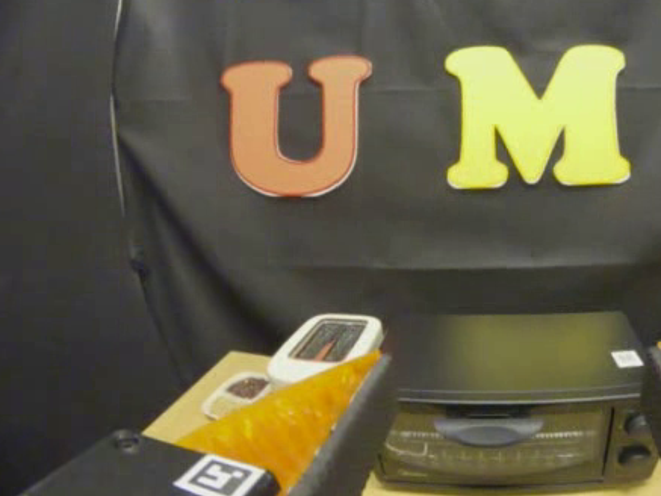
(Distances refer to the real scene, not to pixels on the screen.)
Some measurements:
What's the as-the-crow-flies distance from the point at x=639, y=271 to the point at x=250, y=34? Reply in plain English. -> About 94.6 cm, straight-line.
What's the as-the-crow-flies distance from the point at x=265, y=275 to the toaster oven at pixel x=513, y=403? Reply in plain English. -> About 65.4 cm, straight-line.
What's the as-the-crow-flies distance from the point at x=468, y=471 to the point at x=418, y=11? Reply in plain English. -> About 87.2 cm, straight-line.
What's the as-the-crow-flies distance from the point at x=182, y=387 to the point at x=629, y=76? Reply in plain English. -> About 127.2 cm, straight-line.
